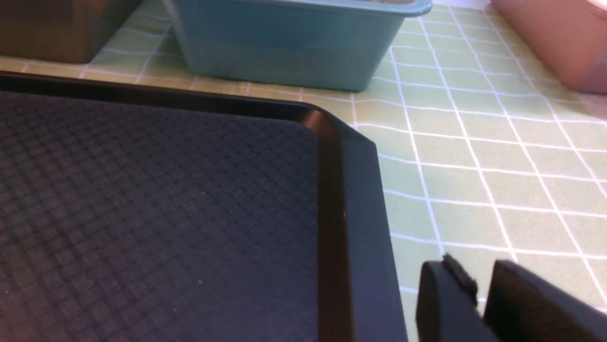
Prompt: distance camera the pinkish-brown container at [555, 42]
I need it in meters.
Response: 0.440 meters

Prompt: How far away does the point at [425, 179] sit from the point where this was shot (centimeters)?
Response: 30.6 centimeters

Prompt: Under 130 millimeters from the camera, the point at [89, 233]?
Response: nope

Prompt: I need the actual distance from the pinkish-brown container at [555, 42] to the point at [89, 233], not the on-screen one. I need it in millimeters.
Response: 458 millimeters

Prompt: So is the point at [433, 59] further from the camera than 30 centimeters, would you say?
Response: yep

